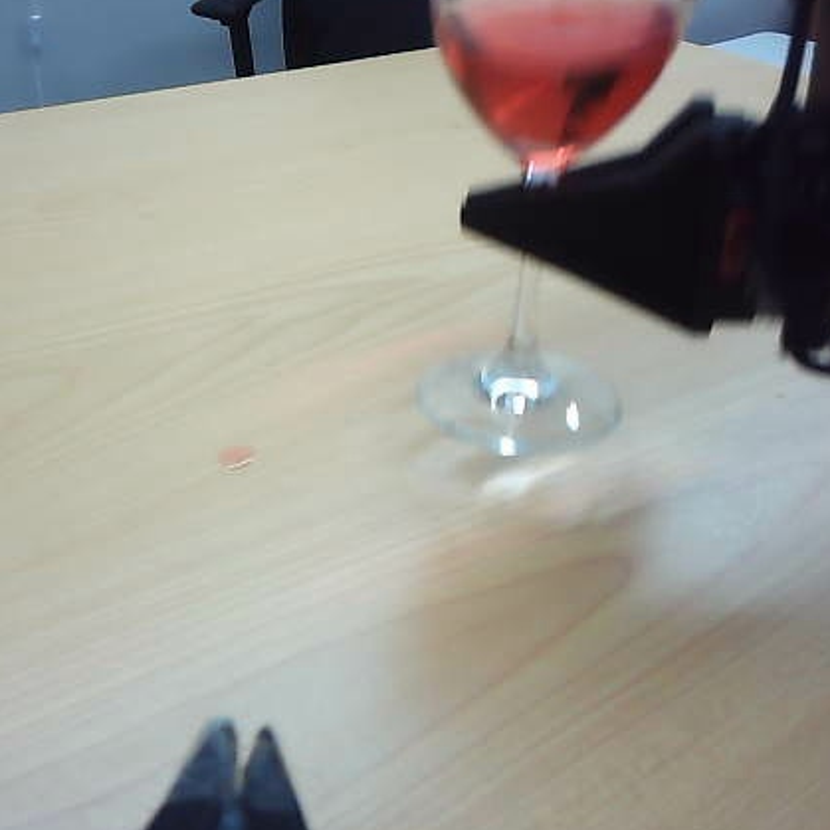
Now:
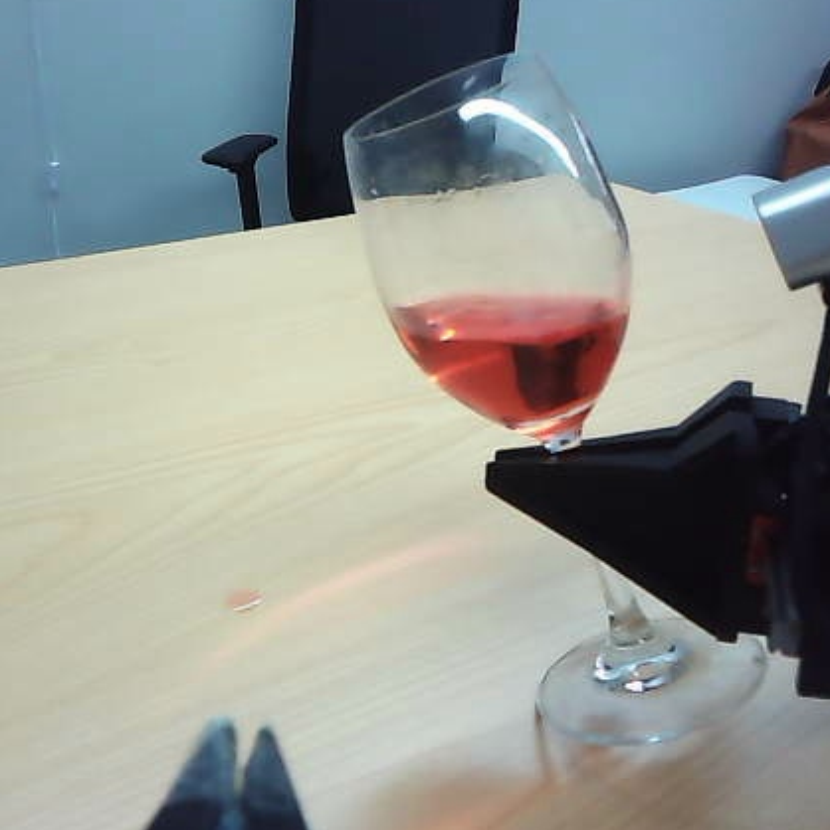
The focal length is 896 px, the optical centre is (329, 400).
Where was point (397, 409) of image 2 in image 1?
[399, 263]
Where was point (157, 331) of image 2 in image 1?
[143, 183]
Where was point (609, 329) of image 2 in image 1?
moved
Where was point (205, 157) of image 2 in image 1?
[194, 8]
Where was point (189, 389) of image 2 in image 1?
[177, 243]
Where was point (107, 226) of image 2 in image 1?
[95, 85]
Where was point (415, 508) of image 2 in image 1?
[417, 364]
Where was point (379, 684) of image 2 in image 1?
[378, 541]
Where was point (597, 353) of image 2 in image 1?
moved
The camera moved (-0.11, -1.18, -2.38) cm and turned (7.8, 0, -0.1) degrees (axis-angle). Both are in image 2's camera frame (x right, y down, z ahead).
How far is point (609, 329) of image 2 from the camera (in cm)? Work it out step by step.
Match in image 1: it moved, so can't triangulate
Depth by eye: about 24.3 cm
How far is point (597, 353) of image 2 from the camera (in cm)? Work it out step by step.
Match in image 1: it moved, so can't triangulate
Depth by eye: about 24.5 cm
